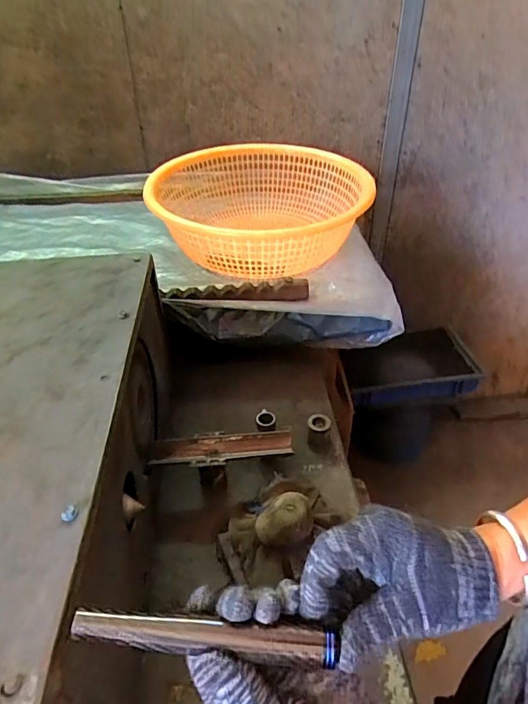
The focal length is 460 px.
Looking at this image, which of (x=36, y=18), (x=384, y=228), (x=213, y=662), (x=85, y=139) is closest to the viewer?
(x=213, y=662)

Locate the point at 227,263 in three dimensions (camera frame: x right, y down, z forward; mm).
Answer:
(-61, -147, 761)

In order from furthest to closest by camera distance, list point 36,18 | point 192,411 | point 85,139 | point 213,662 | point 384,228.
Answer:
point 384,228 → point 85,139 → point 36,18 → point 192,411 → point 213,662

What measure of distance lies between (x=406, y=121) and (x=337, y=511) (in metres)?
0.971

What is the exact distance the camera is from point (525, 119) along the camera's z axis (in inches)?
44.77

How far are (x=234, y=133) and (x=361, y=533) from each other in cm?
104.9

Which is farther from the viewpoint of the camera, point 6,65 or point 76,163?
point 76,163

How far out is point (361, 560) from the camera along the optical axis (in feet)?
0.935

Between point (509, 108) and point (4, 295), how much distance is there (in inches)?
46.54

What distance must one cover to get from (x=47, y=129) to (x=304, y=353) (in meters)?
0.801

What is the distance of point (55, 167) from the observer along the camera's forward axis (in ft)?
3.637

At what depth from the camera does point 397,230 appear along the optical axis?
4.238 feet

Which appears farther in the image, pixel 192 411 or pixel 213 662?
pixel 192 411

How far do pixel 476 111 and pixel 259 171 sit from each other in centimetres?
55.4

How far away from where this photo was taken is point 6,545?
322mm

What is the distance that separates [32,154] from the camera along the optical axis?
1062 millimetres

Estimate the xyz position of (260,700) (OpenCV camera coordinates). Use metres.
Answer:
(-0.002, 0.198, 0.261)

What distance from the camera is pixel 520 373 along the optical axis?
159.2 centimetres

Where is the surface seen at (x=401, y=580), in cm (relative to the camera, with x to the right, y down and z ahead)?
(8.5, 14.2, 28.4)

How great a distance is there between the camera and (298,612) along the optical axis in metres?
0.284

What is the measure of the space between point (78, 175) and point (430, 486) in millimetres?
1366

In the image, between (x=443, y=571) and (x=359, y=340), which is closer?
(x=443, y=571)

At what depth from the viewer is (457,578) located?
28.3 centimetres
